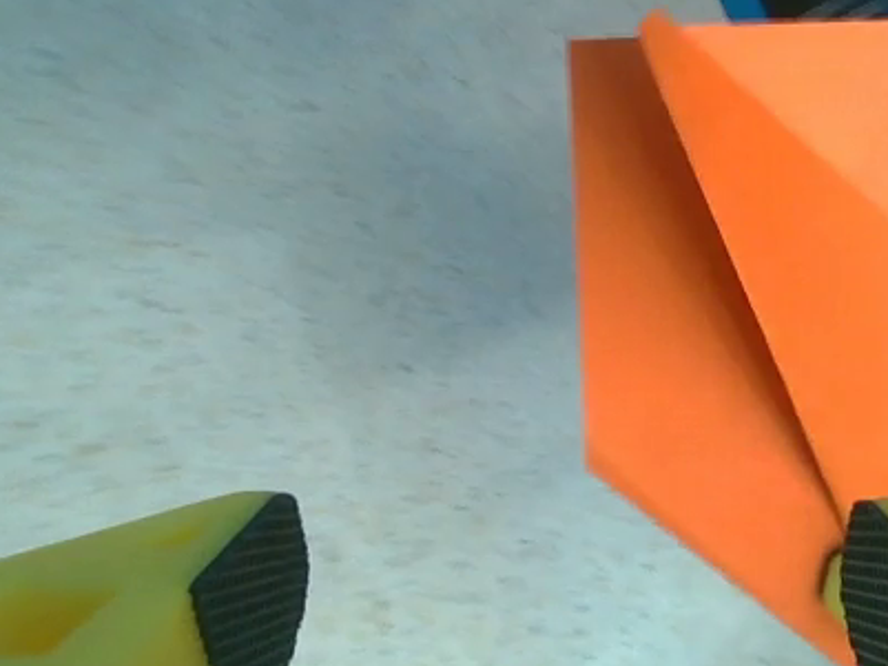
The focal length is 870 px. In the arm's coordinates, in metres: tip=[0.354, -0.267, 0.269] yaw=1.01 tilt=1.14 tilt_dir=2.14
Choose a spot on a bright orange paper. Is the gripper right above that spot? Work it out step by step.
Bright orange paper: at (776, 242)
Where the gripper would land: (10, 617)
Offset right in the picture ≈ 0.072 m
Offset up in the picture ≈ 0.066 m
Picture right, in the arm's axes = (cos(yaw), sin(yaw)) = (cos(1.01), sin(1.01)) = (0.532, 0.847)
Picture up, in the arm's axes = (-sin(yaw), cos(yaw)) = (-0.847, 0.532)
Move = offset right × picture right + offset up × picture up = 0.072 × (0.532, 0.847) + 0.066 × (-0.847, 0.532) = (-0.018, 0.096) m
Goal = tip + move = (0.354, -0.267) + (-0.018, 0.096) = (0.336, -0.171) m
Length of the move = √((-0.018)² + 0.096²) = 0.098 m
Lined up (within 0.02 m)? 0.098 ≥ 0.02, so no
